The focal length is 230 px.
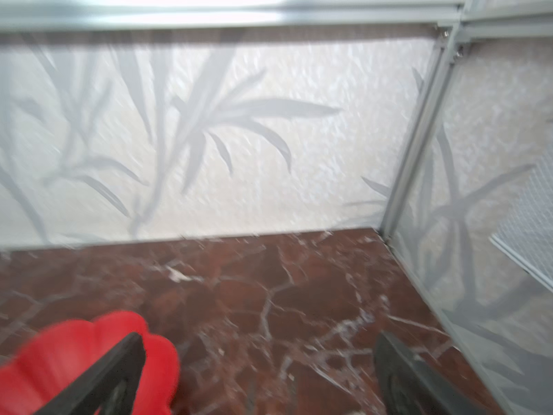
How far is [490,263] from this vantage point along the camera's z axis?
0.374 meters

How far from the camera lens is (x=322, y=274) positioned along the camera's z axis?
1.491ft

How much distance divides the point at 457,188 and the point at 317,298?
29.5cm

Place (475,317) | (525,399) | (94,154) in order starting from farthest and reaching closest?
(94,154) > (475,317) > (525,399)

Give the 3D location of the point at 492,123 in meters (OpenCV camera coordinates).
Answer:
(0.309, -0.114, 0.367)

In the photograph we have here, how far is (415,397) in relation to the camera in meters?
0.074

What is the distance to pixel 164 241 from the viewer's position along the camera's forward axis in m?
0.504

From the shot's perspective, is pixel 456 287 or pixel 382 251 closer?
pixel 456 287

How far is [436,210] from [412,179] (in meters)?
0.076

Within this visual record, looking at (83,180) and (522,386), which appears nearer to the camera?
(522,386)

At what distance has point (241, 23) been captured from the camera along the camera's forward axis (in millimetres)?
340

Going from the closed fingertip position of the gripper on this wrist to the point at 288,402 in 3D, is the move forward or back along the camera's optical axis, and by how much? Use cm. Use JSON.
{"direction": "forward", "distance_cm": 19.9}

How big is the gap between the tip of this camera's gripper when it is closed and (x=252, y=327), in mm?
301

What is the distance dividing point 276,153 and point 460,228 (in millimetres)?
342

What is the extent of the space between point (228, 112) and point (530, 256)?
0.422m

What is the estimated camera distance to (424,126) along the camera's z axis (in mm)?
463

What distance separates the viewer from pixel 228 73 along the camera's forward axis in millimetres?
393

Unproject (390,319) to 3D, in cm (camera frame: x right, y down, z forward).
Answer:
(18.0, 16.7, 39.0)

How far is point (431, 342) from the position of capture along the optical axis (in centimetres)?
36.4

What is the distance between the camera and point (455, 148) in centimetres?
42.4

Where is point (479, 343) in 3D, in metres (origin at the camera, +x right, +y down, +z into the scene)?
(0.314, 0.199, 0.394)

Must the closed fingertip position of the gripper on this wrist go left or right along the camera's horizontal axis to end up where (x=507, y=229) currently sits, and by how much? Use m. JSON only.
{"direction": "right", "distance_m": 0.224}

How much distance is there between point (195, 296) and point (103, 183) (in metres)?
0.298

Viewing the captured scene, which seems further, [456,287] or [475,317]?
[456,287]

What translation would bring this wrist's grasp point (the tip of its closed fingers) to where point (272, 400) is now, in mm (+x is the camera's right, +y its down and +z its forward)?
(3, 176, 198)

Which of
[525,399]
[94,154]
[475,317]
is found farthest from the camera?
[94,154]

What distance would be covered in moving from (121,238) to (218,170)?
11.32 inches
